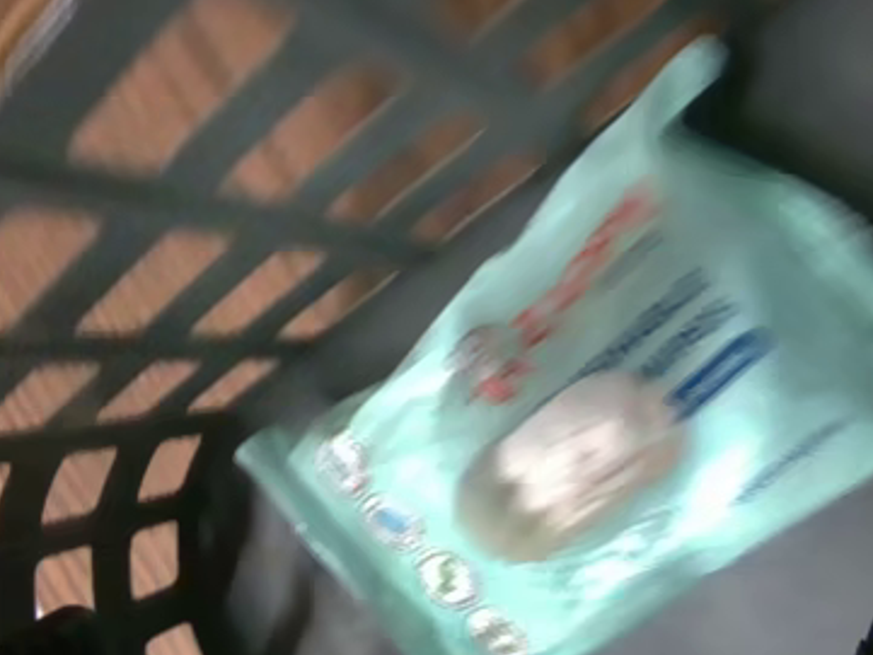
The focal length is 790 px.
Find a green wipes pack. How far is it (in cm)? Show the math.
Location: (688, 363)
Endpoints: (500, 254), (758, 542)
Size in pixels = sqrt((758 - 500)**2 + (542 - 254)**2) = 387 px
Physical size ~ 6.4 cm
Depth = focal length * physical size / size in pixels = 790 * 6.4 / 387 = 13.1 cm
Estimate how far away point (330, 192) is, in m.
0.11
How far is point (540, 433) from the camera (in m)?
0.13
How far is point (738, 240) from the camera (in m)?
0.12
